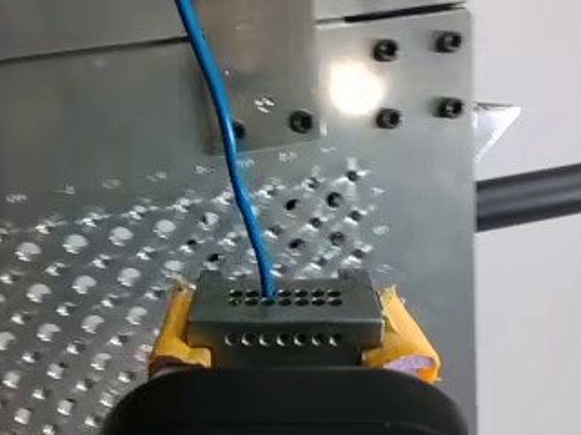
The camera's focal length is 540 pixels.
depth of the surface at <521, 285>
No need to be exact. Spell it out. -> thirty-three centimetres
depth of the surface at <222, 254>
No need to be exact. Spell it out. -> twenty-six centimetres
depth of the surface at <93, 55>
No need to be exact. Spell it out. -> twenty-three centimetres
